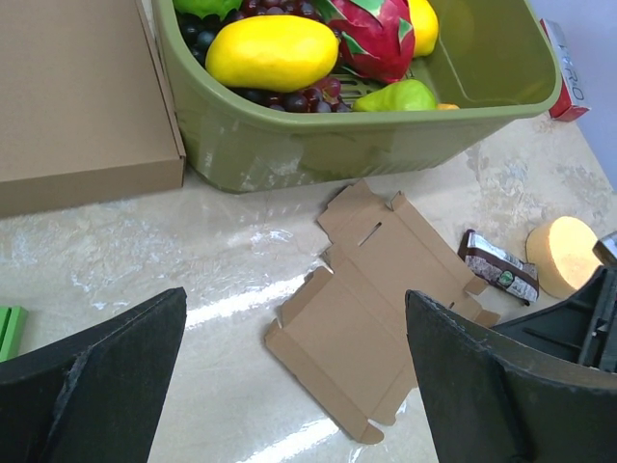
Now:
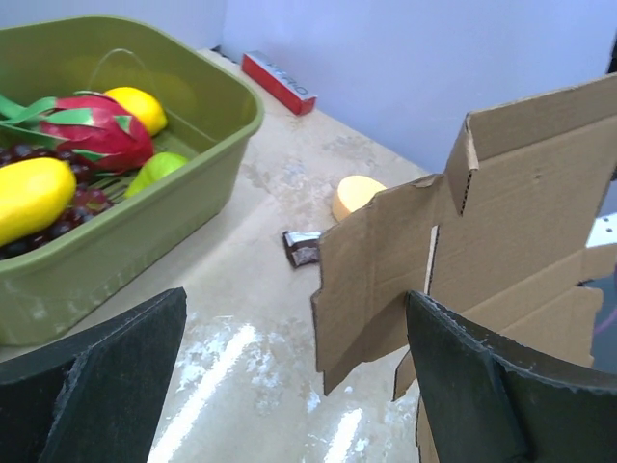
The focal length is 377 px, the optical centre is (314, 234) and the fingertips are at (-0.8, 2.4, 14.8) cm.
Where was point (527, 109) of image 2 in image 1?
out of view
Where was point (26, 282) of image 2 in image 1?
[248, 132]
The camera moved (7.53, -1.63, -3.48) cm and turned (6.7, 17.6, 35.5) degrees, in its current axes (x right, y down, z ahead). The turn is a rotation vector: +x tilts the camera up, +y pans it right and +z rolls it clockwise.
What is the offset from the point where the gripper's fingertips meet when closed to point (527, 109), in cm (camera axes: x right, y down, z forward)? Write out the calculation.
Same point in image 1: out of view, so can't triangulate
Depth ≈ 13.7 cm
Right of the camera = (x − centre x) × depth / focal length = (527 − 314) × 13.7 / 377 = 7.7 cm
Down from the camera = (y − centre y) × depth / focal length = (109 − 234) × 13.7 / 377 = -4.5 cm
From the fingertips = (right, down, depth) − fingertips = (7.7, -4.5, 13.7) − (-0.8, 2.4, 14.8) = (8.5, -6.9, -1.1) cm
If I closed now, would that point be between the fingertips? no
